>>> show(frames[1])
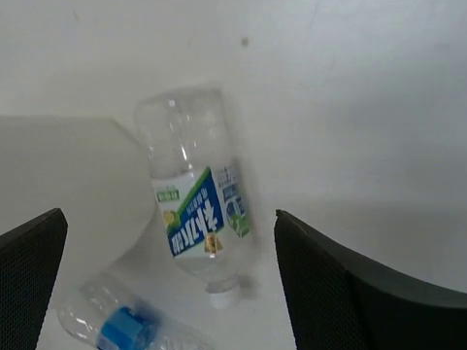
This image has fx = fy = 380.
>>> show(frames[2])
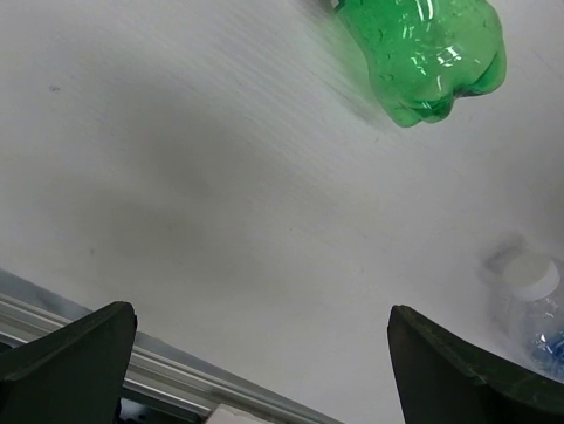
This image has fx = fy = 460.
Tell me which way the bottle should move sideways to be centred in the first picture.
right

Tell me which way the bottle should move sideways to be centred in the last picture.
left

